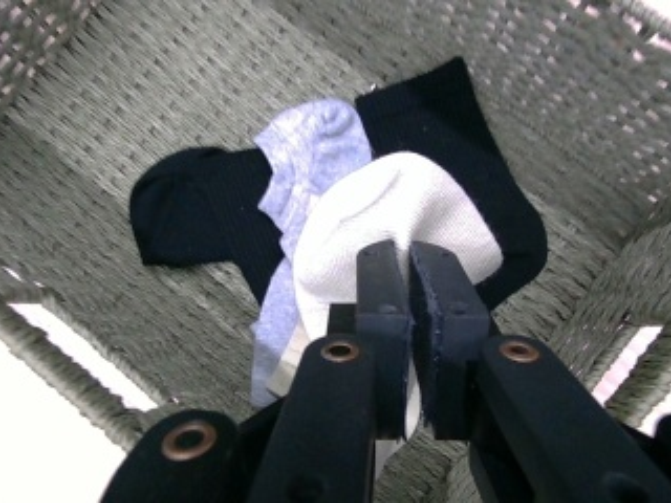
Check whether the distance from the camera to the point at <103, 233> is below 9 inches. no
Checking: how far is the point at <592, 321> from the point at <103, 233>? 11.8 inches
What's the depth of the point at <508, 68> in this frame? 9.9 inches
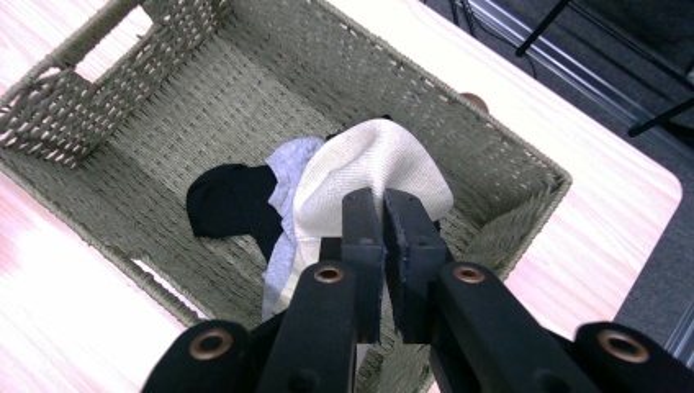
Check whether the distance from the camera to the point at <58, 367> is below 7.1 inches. no
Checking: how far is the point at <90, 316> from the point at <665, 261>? 52.6 inches
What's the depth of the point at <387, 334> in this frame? 13.9 inches
